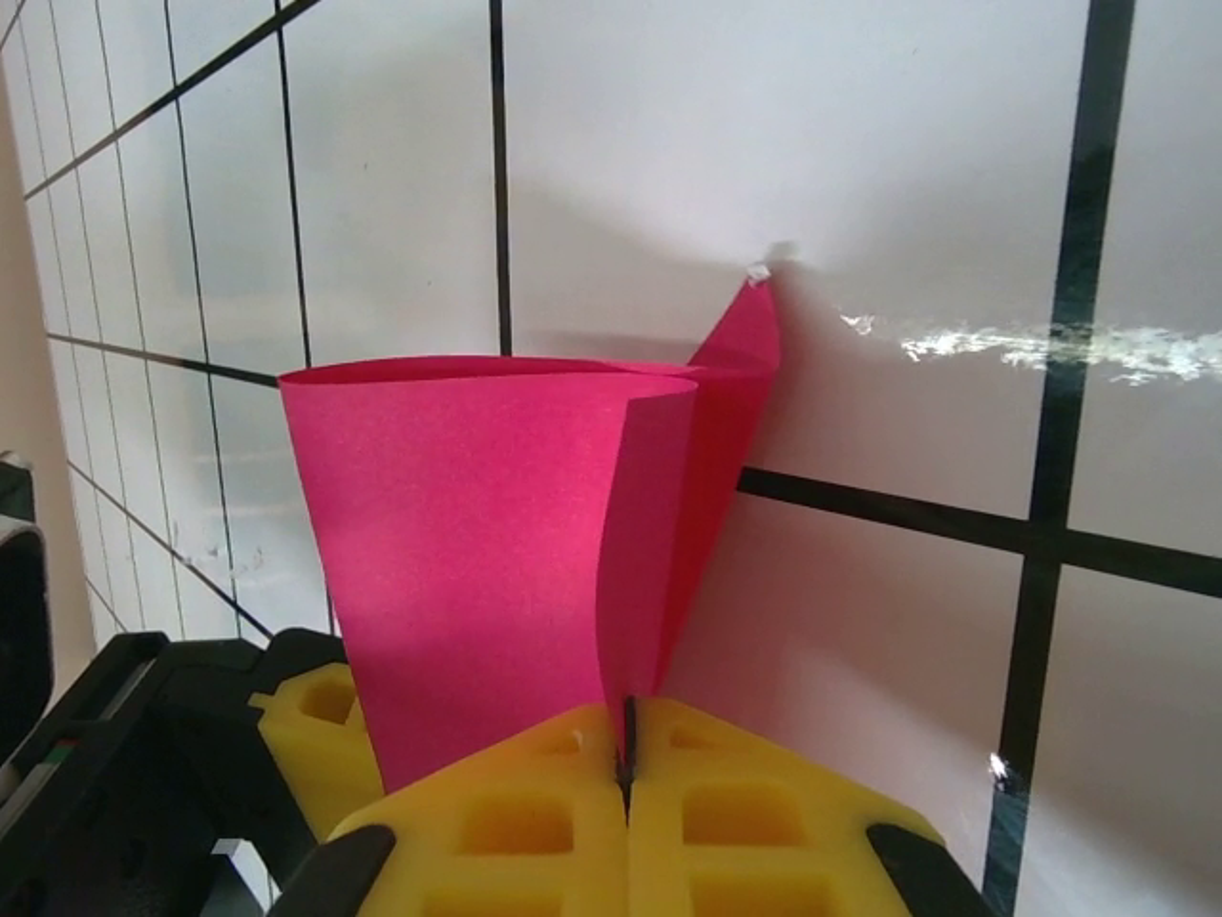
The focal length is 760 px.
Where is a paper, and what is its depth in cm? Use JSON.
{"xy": [516, 511], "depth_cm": 9.0}
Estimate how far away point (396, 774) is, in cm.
12.1
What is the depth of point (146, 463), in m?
0.400
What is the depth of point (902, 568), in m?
0.096
